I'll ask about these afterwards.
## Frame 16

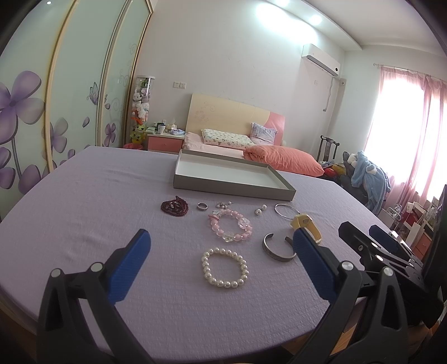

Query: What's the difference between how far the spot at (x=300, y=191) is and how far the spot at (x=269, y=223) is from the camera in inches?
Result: 8.1
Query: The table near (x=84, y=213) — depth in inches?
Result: 9.0
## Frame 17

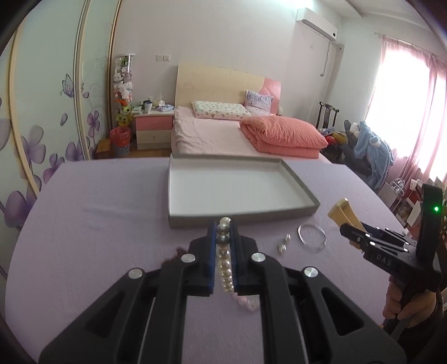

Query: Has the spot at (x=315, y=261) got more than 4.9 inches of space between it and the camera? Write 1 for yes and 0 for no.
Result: 1
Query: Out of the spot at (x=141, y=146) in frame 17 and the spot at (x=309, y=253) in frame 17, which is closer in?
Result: spot at (x=309, y=253) in frame 17
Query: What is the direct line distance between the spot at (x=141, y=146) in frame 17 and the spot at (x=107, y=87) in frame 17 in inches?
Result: 36.1
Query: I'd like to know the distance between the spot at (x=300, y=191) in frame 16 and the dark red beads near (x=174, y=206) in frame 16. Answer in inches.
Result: 17.0
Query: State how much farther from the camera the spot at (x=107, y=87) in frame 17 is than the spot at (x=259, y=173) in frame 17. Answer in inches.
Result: 40.3
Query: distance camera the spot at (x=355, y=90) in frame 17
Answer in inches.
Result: 73.1
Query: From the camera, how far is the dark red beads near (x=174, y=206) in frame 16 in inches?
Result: 12.4
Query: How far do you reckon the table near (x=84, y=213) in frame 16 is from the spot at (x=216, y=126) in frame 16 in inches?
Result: 88.5
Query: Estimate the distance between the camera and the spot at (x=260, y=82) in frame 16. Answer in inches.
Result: 86.9
